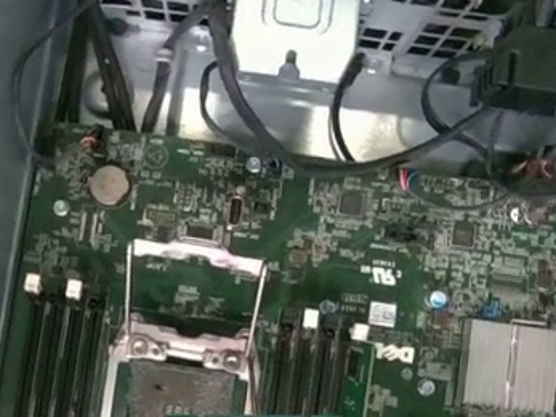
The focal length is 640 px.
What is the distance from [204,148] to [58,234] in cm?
8.7

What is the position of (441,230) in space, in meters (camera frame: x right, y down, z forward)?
(0.082, 0.011, 0.331)

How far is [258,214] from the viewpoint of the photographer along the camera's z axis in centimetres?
32.4

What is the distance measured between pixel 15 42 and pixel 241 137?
0.399 feet

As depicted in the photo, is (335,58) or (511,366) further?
(511,366)

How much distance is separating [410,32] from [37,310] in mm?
229

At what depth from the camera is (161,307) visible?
31.4cm

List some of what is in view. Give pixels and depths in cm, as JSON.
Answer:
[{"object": "cpu cover", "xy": [191, 247], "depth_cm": 31.8}]

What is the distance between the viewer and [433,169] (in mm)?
345

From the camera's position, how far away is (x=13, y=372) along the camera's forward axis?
303 millimetres

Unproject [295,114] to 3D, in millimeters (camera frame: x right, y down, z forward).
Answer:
(9, -50, 347)

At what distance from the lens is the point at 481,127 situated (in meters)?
0.34

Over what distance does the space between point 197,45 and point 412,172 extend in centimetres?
13.3

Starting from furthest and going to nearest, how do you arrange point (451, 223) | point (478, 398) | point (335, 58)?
1. point (451, 223)
2. point (478, 398)
3. point (335, 58)

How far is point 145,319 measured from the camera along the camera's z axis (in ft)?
1.02

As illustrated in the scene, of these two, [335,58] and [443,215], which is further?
[443,215]

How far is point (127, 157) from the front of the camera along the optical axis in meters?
0.32

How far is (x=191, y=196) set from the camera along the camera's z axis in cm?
32.4
